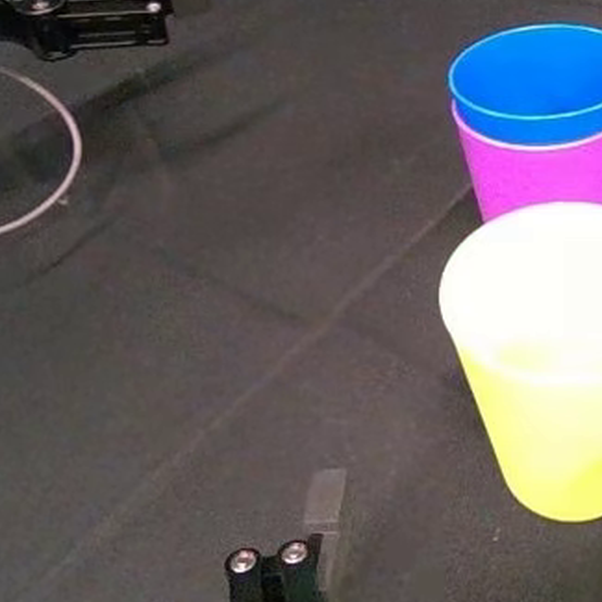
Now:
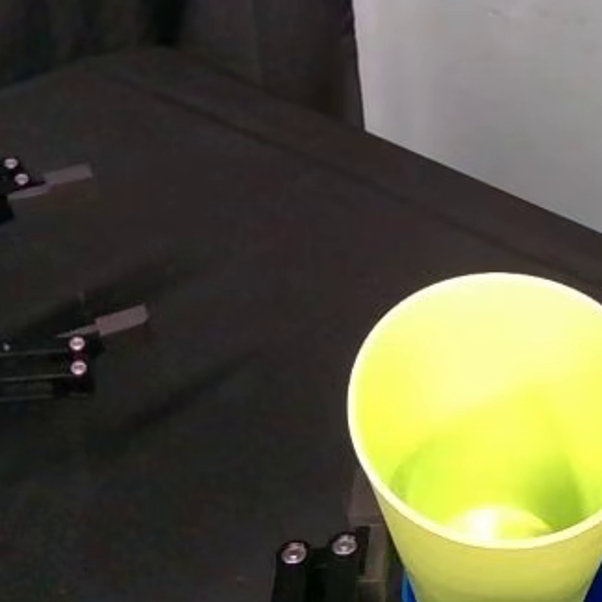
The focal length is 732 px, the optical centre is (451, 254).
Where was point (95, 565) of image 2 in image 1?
[184, 227]
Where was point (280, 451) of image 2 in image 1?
[332, 143]
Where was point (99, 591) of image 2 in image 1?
[190, 241]
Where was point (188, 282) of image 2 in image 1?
[233, 52]
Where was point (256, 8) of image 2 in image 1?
out of view
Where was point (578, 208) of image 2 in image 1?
hidden
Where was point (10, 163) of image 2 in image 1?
out of view
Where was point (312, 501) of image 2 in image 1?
[364, 170]
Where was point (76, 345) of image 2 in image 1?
out of view
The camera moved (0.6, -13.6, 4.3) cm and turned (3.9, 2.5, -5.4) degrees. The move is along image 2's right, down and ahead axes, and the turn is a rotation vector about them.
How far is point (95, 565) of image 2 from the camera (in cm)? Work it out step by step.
Match in image 1: (184, 227)
Lens distortion: small
Corrected for the turn = (184, 227) rotated by (-3.9, -2.5, 5.4) degrees = (149, 250)
Parallax in y = 250 - 565 = -315 px
Pixels from centre = 250 - 254 = -4 px
Depth = (focal length * move down - pixels from centre * move ahead) / parallax = (732 * (-13.6) - (-4) * 4.3) / (-315) = (-9955.2 - (-17.2)) / (-315) = -9938 / (-315) = 31.5 cm
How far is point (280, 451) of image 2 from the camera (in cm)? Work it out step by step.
Match in image 1: (332, 143)
Lens distortion: small
Corrected for the turn = (332, 143) rotated by (-3.9, -2.5, 5.4) degrees = (309, 181)
Parallax in y = 181 - 451 = -270 px
Pixels from centre = 181 - 254 = -73 px
Depth = (focal length * move down - pixels from centre * move ahead) / parallax = (732 * (-13.6) - (-73) * 4.3) / (-270) = (-9955.2 - (-313.9)) / (-270) = -9641.3 / (-270) = 35.7 cm
